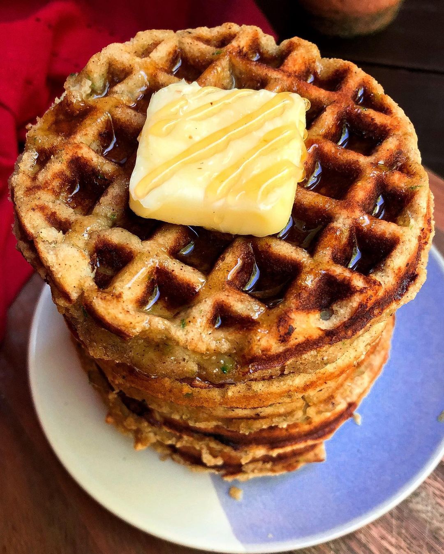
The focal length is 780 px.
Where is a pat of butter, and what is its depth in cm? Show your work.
Position in the image: (220, 159)
Endpoints: (134, 167), (306, 150)
Apparent size = √((306 - 134)² + (167 - 150)²) = 173 px
True size ≈ 4.4 cm
Distance from the camera = focal length · true size / apparent size = 780 · 4.4 / 173 = 19.8 cm
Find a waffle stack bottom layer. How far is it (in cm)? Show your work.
Position in the image: (242, 424)
Endpoints: (107, 421), (366, 392)
Apparent size = √((366 - 107)² + (421 - 392)²) = 261 px
True size ≈ 7.7 cm
Distance from the camera = focal length · true size / apparent size = 780 · 7.7 / 261 = 23.0 cm
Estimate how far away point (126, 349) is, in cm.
19.4
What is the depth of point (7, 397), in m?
0.28
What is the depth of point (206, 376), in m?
0.19
